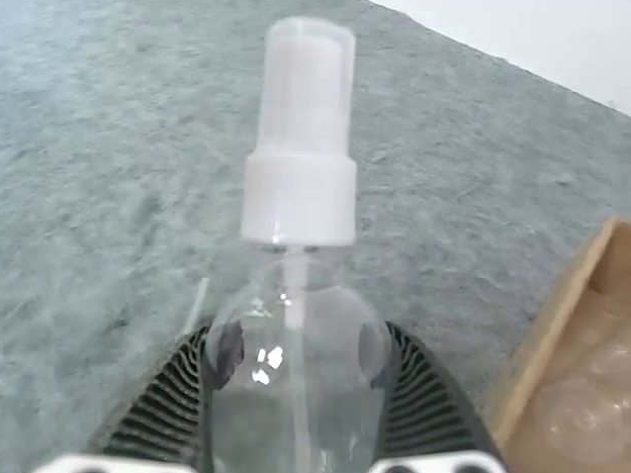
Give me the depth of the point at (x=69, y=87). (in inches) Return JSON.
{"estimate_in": 12.2}
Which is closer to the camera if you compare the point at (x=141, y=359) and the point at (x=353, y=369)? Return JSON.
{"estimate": "point at (x=353, y=369)"}
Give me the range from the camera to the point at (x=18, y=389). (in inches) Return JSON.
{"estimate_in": 8.0}
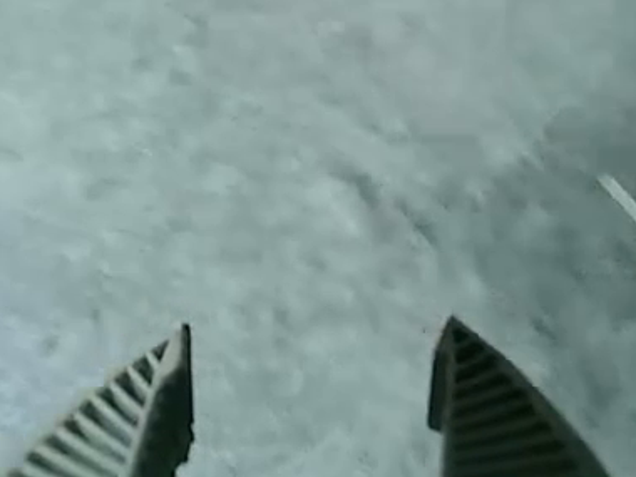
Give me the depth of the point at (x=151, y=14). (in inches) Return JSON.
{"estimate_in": 10.8}
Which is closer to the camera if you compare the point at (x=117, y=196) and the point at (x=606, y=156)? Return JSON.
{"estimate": "point at (x=606, y=156)"}
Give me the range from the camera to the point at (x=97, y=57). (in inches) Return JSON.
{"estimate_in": 11.0}
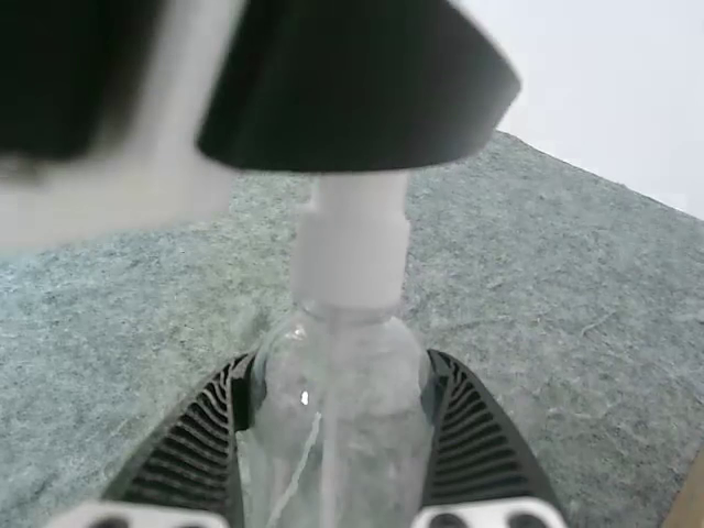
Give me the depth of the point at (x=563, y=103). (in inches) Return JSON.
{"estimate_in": 15.9}
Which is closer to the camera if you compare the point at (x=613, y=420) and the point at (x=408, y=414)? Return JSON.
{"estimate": "point at (x=408, y=414)"}
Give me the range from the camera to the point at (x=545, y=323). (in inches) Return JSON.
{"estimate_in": 11.5}
